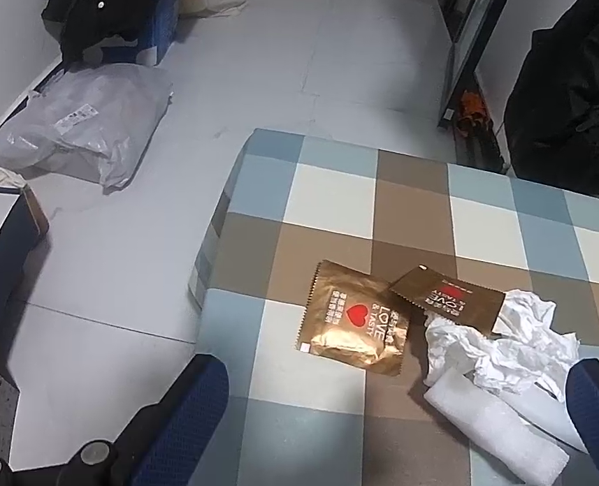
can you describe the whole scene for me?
a surface with a blue, brown and white checked covering holds a shiny gold packet, a darker brown wrapper, some crumpled white tissue and a white foam-like piece. behind it is a pale tiled floor with a greyish plastic bag on the left and something large and black on the right. dark blue gripper fingers poke in at the bottom left and right edges.
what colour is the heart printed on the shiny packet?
red
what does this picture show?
a gripper's view of a checked surface with a couple of wrappers, crumpled tissue and a white foam-like piece on it, in a room with a light tiled floor.
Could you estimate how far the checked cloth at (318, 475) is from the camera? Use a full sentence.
The checked cloth at (318, 475) has a depth from the camera of 19 cm.
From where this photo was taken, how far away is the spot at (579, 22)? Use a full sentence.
The depth of the spot at (579, 22) is 45 cm.
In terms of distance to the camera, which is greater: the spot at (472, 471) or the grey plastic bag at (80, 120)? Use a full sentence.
Depth comparison of the spot at (472, 471) and the grey plastic bag at (80, 120): the farther is the grey plastic bag at (80, 120).
